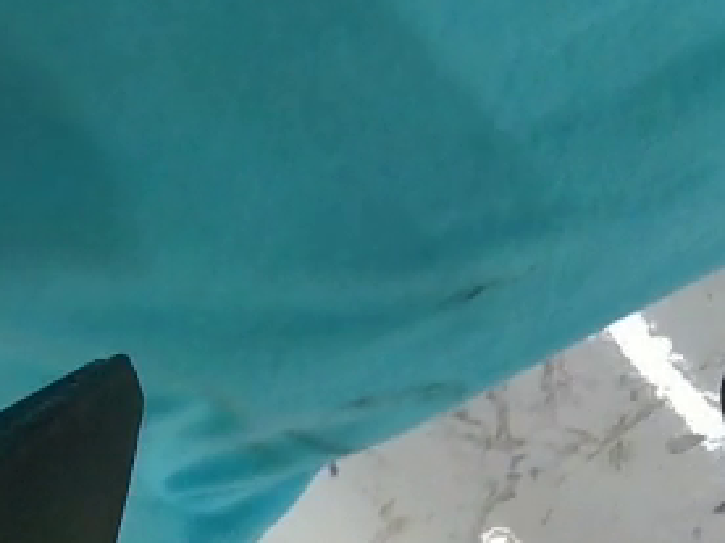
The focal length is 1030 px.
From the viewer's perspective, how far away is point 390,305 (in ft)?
0.632

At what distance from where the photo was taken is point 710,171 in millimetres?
183

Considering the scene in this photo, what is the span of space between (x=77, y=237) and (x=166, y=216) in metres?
0.016

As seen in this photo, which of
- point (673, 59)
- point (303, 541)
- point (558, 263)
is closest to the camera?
point (673, 59)

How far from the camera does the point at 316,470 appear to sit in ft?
0.740

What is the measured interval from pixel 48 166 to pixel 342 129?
0.048 m

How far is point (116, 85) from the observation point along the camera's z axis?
16.2cm

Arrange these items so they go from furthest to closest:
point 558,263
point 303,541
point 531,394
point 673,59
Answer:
1. point 303,541
2. point 531,394
3. point 558,263
4. point 673,59

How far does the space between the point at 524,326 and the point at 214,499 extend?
7.5 cm

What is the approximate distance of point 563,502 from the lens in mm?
257

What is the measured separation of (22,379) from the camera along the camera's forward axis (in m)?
0.198

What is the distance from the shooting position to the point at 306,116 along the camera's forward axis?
16.9cm

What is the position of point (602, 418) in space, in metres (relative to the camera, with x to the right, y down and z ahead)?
(0.056, 0.034, 0.239)

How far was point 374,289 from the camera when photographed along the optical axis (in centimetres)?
19.0

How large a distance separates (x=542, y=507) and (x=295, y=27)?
0.149 m

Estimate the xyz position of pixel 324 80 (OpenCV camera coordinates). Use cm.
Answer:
(-0.6, -3.1, 16.5)

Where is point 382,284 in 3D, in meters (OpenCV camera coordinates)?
(0.004, 0.002, 0.190)

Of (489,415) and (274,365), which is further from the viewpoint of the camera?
(489,415)

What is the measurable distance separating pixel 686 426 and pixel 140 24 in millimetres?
160

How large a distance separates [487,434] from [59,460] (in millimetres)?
132

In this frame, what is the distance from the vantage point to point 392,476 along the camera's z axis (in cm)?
24.1

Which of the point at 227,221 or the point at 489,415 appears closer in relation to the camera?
the point at 227,221

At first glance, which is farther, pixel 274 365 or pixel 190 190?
pixel 274 365
